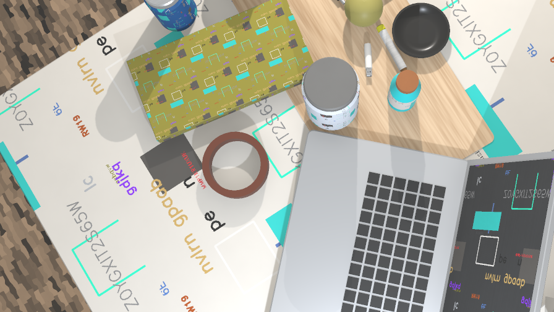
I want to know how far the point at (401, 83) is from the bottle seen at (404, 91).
About 1 cm, straight-line.
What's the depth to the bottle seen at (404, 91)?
101 cm.
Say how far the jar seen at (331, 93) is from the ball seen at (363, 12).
They're about 17 cm apart.
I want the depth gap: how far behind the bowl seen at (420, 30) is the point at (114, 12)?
74 cm farther.
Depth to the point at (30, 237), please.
That's 180 cm.
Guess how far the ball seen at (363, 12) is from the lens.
Roughly 108 cm from the viewpoint.
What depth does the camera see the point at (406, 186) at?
Roughly 108 cm from the viewpoint.
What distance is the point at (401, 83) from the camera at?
Roughly 101 cm.
